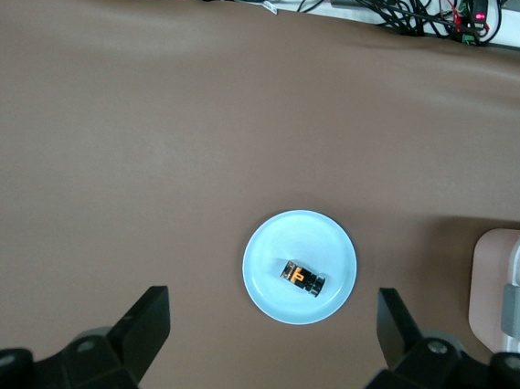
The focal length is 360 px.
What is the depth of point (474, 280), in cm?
58.5
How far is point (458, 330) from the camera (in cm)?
60.6
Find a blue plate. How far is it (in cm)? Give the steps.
Location: (274, 247)
Endpoints: (242, 267), (356, 267)
Apparent size = 356 - 242 = 114 px
Physical size ≈ 18.7 cm
Depth = focal length × physical size / apparent size = 360 × 18.7 / 114 = 59.1 cm
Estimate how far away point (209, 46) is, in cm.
59.9
